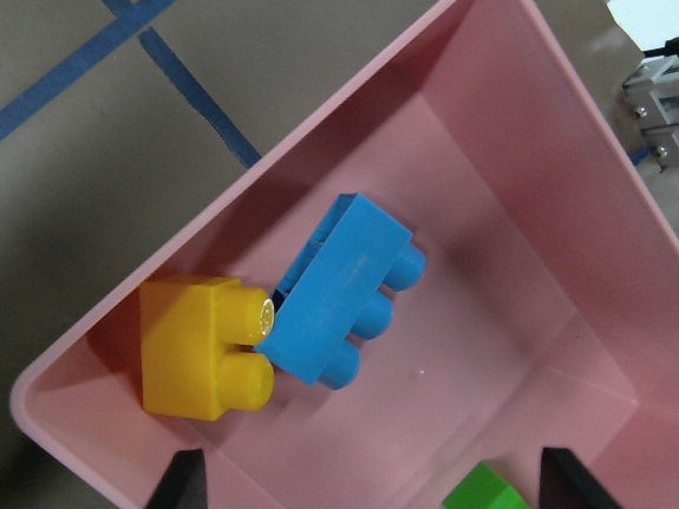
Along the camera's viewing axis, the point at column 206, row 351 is 24.8cm out.
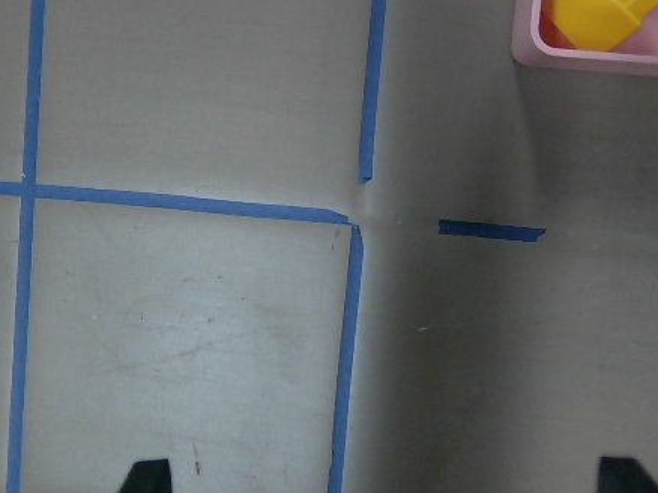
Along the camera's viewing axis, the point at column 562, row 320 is 49.2cm out.
